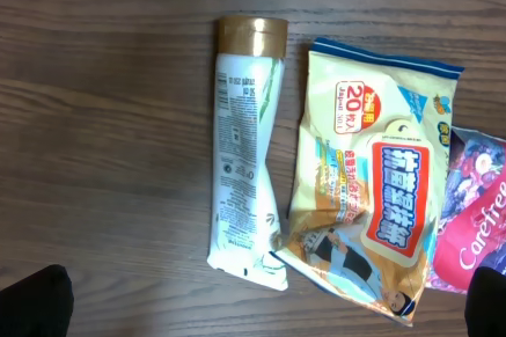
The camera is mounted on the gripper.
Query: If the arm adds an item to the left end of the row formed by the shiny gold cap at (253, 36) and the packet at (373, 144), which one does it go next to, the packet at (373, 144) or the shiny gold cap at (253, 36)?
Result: the shiny gold cap
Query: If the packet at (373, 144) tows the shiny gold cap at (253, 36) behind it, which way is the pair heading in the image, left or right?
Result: right
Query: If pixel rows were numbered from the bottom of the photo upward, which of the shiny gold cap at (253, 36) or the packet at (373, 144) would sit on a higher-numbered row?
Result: the shiny gold cap
